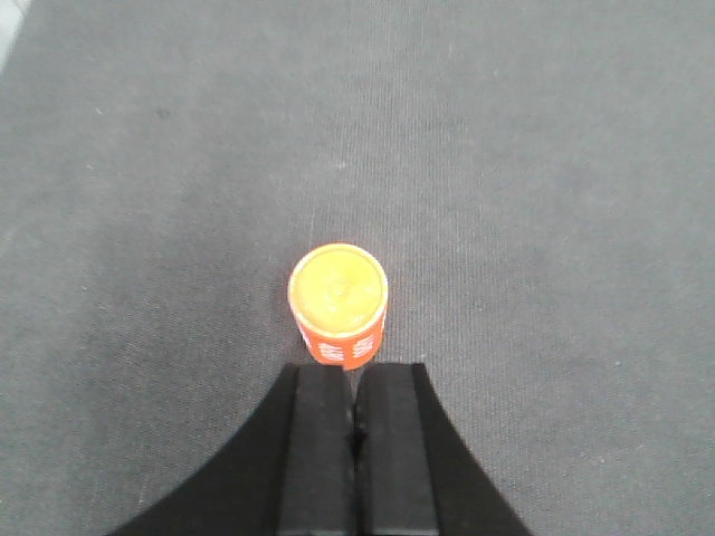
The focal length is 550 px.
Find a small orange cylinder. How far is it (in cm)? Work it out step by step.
Pixel: (339, 281)
Endpoints: (291, 306), (385, 306)
Apparent size = 385 - 291 = 94 px
True size ≈ 4.4 cm
Depth = focal length · true size / apparent size = 550 · 4.4 / 94 = 25.7 cm
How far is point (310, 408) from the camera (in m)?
0.10
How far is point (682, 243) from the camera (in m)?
0.34
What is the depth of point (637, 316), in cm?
31.9
